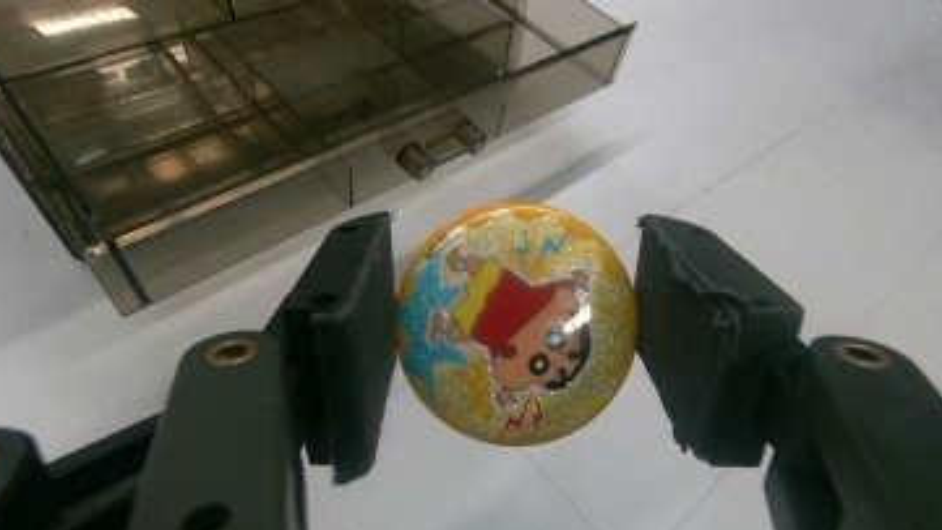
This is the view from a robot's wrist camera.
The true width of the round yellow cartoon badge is 4.1 cm.
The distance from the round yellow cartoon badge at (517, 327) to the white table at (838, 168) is 29.6 cm.
